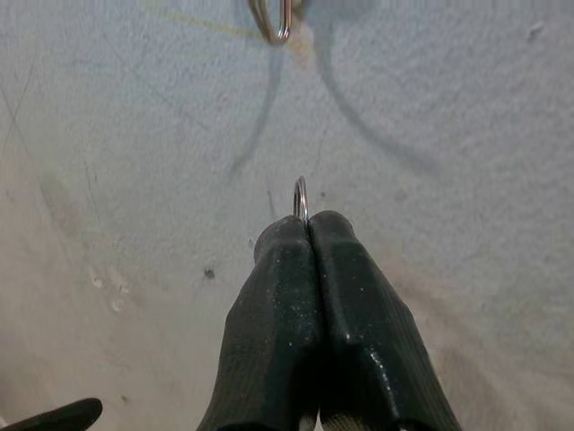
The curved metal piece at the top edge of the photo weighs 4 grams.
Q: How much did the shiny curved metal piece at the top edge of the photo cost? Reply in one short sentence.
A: I can't tell its cost from the photo.
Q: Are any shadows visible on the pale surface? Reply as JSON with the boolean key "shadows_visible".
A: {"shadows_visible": true}
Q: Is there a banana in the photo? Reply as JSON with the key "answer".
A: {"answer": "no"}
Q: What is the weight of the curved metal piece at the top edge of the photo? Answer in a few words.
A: 4 grams
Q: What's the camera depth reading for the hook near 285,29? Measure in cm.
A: 14 cm
